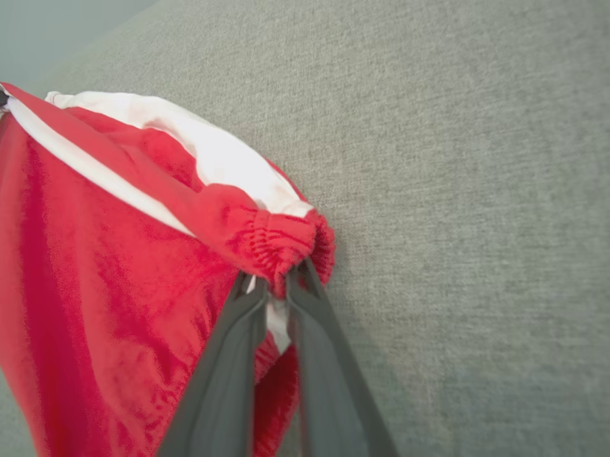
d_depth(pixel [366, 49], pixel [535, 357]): 5.6 cm
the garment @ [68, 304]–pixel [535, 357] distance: 20.3 cm
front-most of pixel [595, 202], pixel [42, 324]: Pixel [595, 202]
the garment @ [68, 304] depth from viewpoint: 15.5 cm
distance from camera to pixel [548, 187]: 10.5 cm
